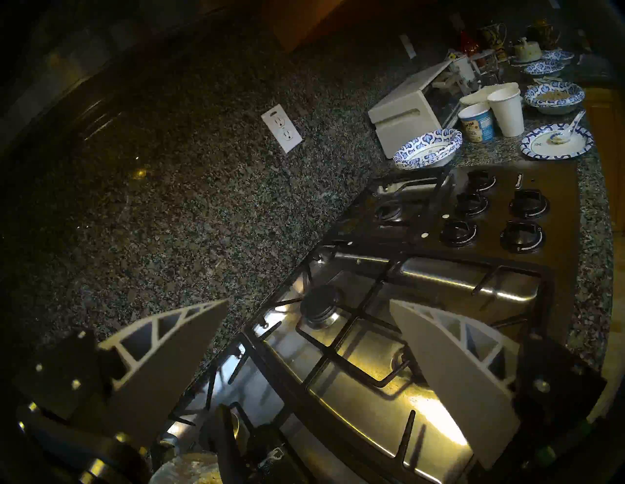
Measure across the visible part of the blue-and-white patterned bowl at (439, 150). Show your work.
Physical span: about 17.6 cm
Opposite edges: (395, 153), (461, 144)
Span in pixels = sqrt((461 - 395)^2 + (153 - 144)^2) = 67 px
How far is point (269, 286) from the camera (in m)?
0.614
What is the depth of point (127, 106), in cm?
40.4
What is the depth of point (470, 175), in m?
0.452
